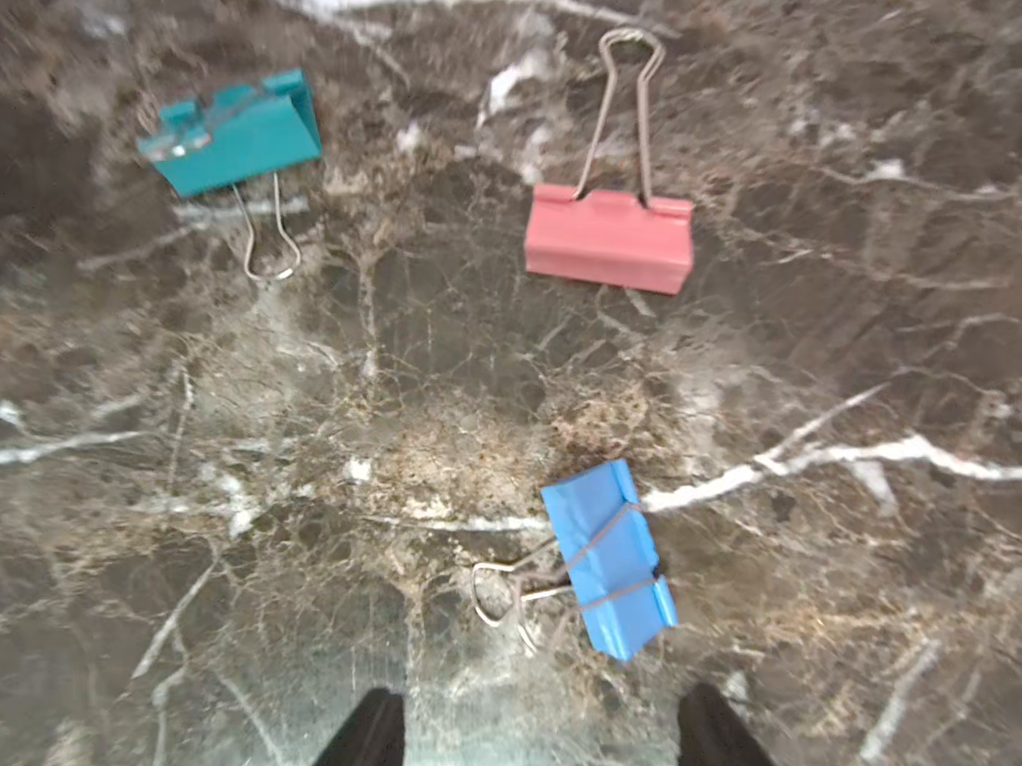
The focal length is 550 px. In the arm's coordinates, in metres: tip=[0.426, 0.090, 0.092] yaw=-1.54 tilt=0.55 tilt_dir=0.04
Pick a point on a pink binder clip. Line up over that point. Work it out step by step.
Pink binder clip: at (605, 236)
Spot straight below the gripper: (537, 598)
Offset right in the image ≈ 0.020 m
Offset up in the image ≈ 0.106 m
Image right, in the arm's axes = (cos(yaw), sin(yaw)) = (cos(-1.54), sin(-1.54)) = (0.031, -1.000)
Image up, in the arm's axes = (-sin(yaw), cos(yaw)) = (1.000, 0.031)
Move = offset right × image right + offset up × image up = 0.020 × (0.031, -1.000) + 0.106 × (1.000, 0.031) = (0.107, -0.017) m
New position = tip + move = (0.426, 0.090) + (0.107, -0.017) = (0.533, 0.073) m
Distance to move = √(0.107² + (-0.017)²) = 0.108 m
Lined up to begin with (within 0.02 m)? 0.108 ≥ 0.02, so no
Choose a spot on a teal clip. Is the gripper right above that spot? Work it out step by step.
Teal clip: at (248, 135)
Spot straight below the gripper: (537, 598)
Offset right in the image ≈ -0.093 m
Offset up in the image ≈ 0.137 m
Image right, in the arm's axes = (cos(yaw), sin(yaw)) = (cos(-1.54), sin(-1.54)) = (0.031, -1.000)
Image up, in the arm's axes = (-sin(yaw), cos(yaw)) = (1.000, 0.031)
Move = offset right × image right + offset up × image up = -0.093 × (0.031, -1.000) + 0.137 × (1.000, 0.031) = (0.134, 0.097) m
New position = tip + move = (0.426, 0.090) + (0.134, 0.097) = (0.560, 0.187) m
Distance to move = √(0.134² + 0.097²) = 0.165 m
Lined up (within 0.02 m)? 0.165 ≥ 0.02, so no
